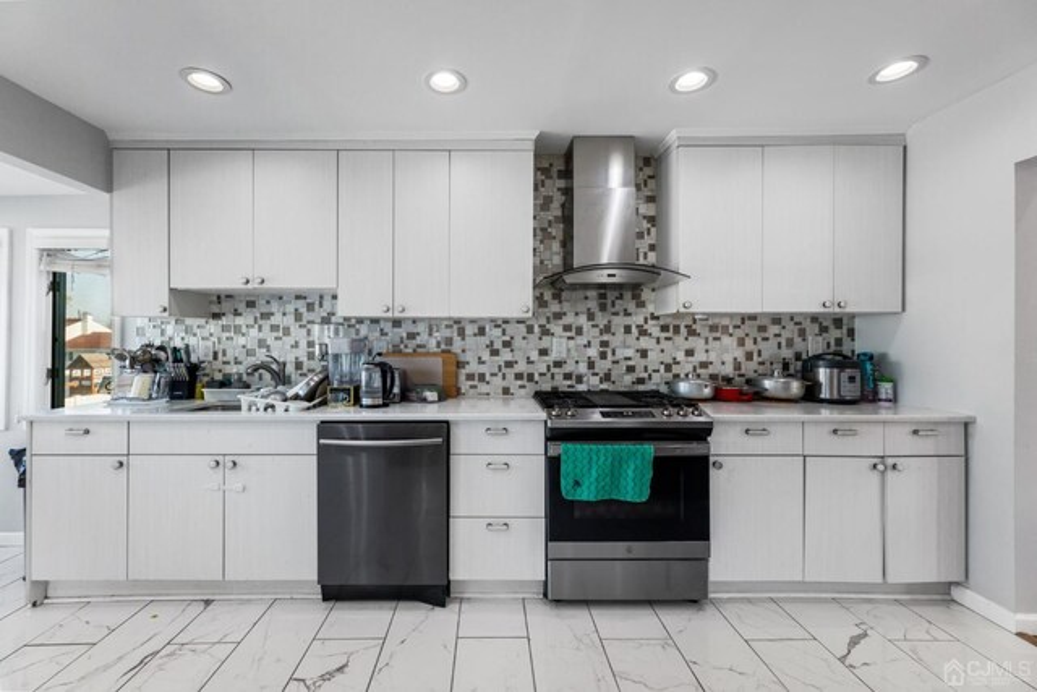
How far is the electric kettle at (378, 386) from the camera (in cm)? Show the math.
Endpoints: (378, 359), (378, 407)
Physical size ~ 23.7 cm
Apparent size = 407 - 359 = 48 px
Focal length ~ 500 px
Depth = focal length * physical size / apparent size = 500 * 23.7 / 48 = 246.9 cm
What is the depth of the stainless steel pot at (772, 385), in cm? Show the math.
Endpoints: (746, 383), (806, 387)
Physical size ~ 32.6 cm
Apparent size = sqrt((806 - 746)**2 + (387 - 383)**2) = 60 px
Depth = focal length * physical size / apparent size = 500 * 32.6 / 60 = 271.7 cm
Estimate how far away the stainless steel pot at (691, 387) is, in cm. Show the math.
Endpoints: (667, 387), (715, 390)
Physical size ~ 26.4 cm
Apparent size = sqrt((715 - 667)**2 + (390 - 387)**2) = 48 px
Depth = focal length * physical size / apparent size = 500 * 26.4 / 48 = 275.0 cm
